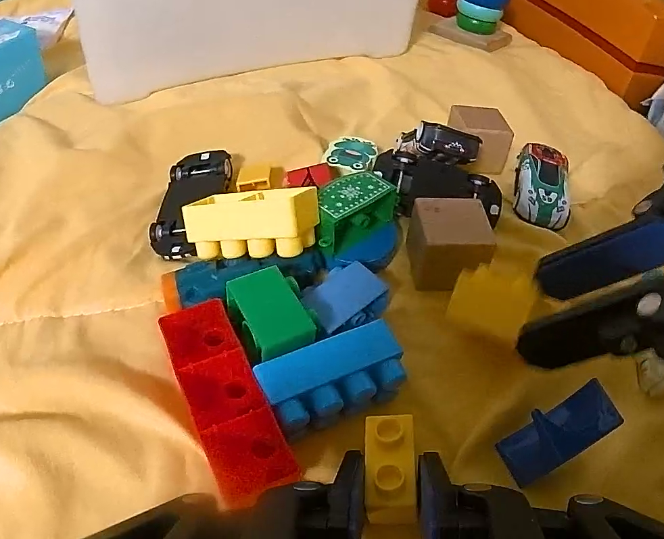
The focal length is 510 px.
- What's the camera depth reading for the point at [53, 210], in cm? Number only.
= 21.6
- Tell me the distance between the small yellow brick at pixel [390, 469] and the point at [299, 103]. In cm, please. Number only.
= 20.7
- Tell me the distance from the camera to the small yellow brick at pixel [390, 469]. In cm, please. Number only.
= 13.1
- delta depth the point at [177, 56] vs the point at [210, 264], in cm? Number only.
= 11.0
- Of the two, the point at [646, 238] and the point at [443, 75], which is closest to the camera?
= point at [646, 238]
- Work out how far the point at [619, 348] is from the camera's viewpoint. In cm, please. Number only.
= 12.0
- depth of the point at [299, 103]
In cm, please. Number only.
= 27.1
